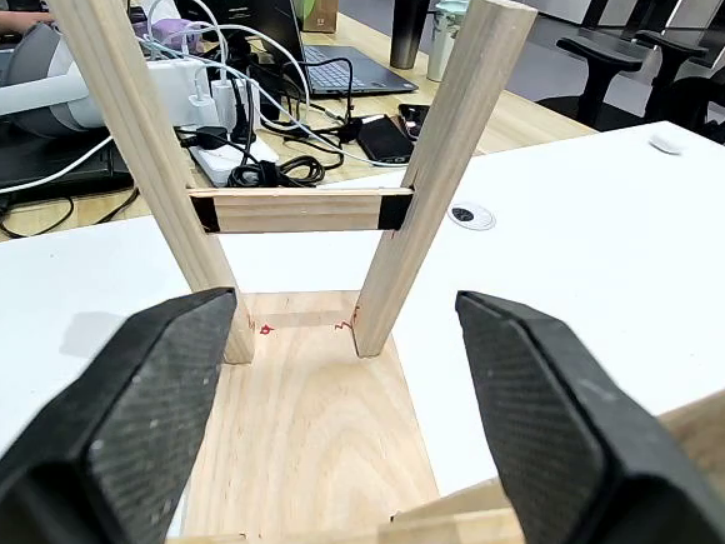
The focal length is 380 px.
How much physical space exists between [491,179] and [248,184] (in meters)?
0.344

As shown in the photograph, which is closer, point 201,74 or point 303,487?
point 303,487

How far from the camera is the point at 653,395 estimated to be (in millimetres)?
313

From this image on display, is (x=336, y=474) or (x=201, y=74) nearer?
(x=336, y=474)

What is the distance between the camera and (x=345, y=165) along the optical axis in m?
0.568

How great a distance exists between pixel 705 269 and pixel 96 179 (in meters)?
0.710

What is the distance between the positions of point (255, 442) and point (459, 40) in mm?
252

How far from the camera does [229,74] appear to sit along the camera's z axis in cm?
50.6

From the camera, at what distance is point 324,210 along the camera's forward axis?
0.706 feet

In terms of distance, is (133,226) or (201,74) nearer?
(133,226)

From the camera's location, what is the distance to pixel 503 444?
0.075 metres

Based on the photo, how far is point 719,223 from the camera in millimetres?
543

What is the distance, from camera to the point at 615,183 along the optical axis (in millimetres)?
599

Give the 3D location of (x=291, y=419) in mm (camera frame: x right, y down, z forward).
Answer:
(-49, 101, 254)

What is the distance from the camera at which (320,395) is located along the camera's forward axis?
0.270 metres

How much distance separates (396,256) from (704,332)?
343 millimetres

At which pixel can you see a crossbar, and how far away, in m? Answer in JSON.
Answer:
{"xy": [300, 209], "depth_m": 0.212}

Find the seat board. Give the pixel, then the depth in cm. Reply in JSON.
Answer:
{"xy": [305, 443], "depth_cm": 24.3}

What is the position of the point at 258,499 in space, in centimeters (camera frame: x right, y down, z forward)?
(-6.1, 13.4, 21.5)
